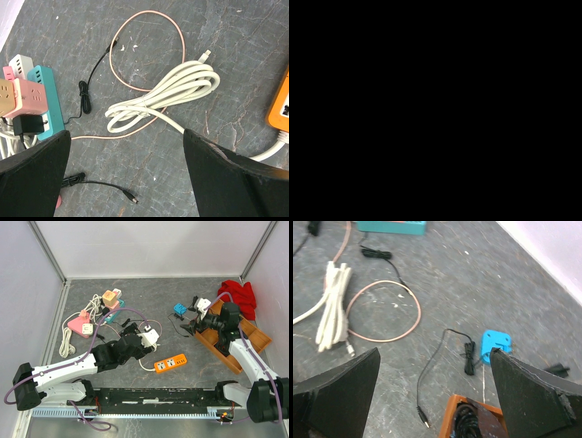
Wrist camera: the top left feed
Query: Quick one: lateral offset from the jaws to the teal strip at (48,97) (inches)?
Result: left: 6.4 inches
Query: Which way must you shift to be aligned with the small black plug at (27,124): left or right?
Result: left
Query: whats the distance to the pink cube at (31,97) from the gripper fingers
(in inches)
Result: about 11.0 inches
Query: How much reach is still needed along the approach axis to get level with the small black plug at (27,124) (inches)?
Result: about 5.2 inches
